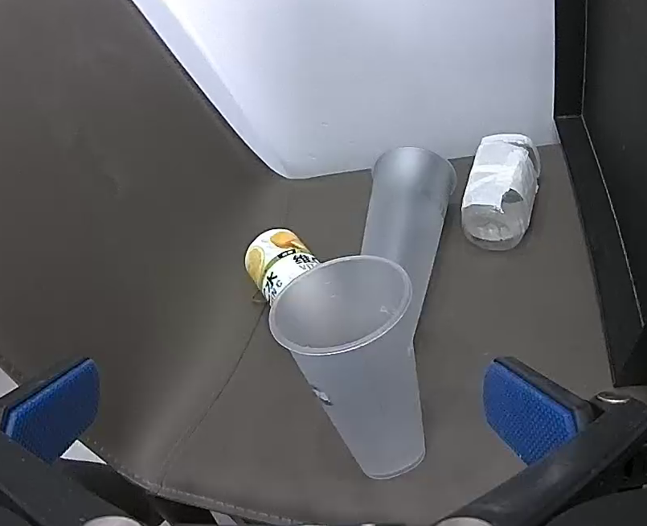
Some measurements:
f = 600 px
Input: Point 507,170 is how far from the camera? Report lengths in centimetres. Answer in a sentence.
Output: In camera coordinates, point 507,170 has a depth of 52.0 centimetres.
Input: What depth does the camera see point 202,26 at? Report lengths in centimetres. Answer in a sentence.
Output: The distance between the lens and point 202,26 is 62.0 centimetres.
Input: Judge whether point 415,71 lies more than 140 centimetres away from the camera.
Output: No
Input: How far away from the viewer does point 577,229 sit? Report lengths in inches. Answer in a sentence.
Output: Measured from the camera, point 577,229 is 20.8 inches away.
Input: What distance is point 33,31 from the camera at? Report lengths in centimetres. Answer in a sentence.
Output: The distance between the lens and point 33,31 is 46.5 centimetres.
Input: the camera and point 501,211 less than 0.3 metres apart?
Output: No
